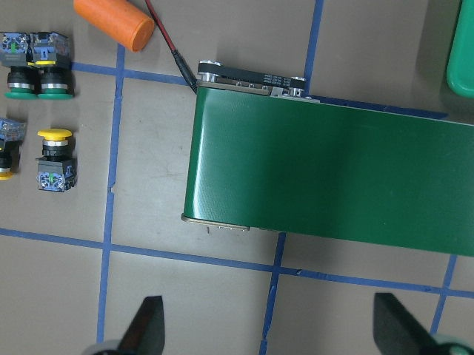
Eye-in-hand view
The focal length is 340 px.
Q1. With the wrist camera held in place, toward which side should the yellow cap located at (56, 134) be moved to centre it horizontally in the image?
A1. right

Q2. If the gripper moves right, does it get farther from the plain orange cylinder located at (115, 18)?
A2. yep

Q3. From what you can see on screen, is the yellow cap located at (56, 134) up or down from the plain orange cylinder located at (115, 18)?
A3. down

